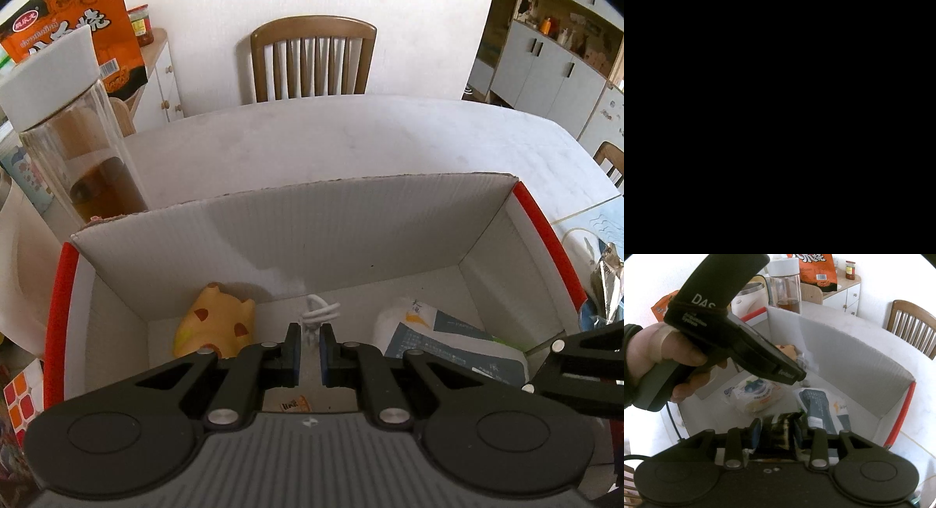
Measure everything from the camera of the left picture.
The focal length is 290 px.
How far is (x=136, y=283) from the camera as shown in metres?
0.157

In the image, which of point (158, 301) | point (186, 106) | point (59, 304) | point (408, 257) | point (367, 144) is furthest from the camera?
point (186, 106)

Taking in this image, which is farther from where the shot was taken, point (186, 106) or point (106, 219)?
point (186, 106)

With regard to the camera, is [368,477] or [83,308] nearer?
[368,477]

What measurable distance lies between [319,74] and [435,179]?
93.8 centimetres

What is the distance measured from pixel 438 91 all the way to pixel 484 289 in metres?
1.294

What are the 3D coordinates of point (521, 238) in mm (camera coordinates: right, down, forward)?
(142, -15, 159)

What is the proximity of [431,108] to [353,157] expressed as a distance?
0.221m

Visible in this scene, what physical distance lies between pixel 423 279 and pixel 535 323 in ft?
0.342

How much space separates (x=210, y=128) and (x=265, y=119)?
0.074m

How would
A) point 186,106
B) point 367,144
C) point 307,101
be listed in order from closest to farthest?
1. point 367,144
2. point 307,101
3. point 186,106

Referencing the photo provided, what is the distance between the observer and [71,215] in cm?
15.6

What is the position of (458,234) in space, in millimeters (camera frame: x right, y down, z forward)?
(109, -19, 195)

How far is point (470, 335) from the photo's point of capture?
17.1cm

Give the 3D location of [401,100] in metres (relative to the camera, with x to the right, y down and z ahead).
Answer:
(0.149, -0.259, 0.409)

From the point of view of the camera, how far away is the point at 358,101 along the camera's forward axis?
392mm

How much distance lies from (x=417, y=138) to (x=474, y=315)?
0.815 feet

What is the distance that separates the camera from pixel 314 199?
0.142m

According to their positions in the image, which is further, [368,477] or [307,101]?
[307,101]

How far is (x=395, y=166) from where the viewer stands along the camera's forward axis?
0.314m

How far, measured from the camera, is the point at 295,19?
2.149 feet

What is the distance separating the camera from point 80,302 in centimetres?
11.4

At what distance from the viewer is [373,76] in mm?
976
